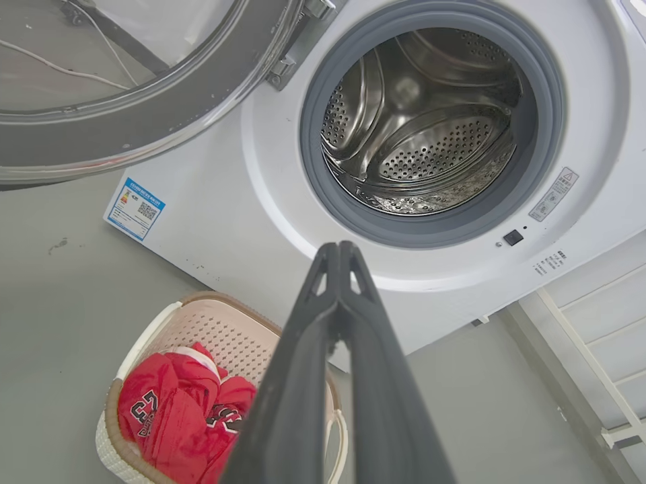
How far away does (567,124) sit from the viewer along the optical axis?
0.386m

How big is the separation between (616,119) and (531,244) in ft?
0.652

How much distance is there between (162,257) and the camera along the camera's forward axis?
2.113 feet

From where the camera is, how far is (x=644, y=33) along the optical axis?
0.308 m

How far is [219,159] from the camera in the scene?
1.562 ft

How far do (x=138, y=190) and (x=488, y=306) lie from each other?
0.606 m

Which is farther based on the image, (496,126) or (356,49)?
(496,126)

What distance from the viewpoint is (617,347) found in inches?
58.41

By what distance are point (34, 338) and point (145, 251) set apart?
0.706 feet

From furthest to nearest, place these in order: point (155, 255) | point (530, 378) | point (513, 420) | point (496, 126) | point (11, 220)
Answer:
point (530, 378) → point (513, 420) → point (496, 126) → point (155, 255) → point (11, 220)

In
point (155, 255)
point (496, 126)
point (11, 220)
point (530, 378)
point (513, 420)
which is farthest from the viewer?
point (530, 378)

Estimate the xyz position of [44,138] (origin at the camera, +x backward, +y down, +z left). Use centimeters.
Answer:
(-24.9, -7.7, 20.7)

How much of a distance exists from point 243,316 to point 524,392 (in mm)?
1360

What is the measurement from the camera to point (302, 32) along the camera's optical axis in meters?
0.371

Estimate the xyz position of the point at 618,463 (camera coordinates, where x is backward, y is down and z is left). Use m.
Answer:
(-1.419, 1.041, -1.376)

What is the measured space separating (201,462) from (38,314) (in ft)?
0.996

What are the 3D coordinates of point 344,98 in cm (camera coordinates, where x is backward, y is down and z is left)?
(-76.5, -33.7, -5.0)

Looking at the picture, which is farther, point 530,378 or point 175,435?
point 530,378

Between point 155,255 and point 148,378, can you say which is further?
point 155,255

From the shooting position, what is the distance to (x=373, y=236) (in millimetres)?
532

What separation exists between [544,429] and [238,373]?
4.347 feet

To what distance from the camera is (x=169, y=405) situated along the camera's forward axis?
42.8 cm

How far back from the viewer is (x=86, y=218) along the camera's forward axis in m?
0.601
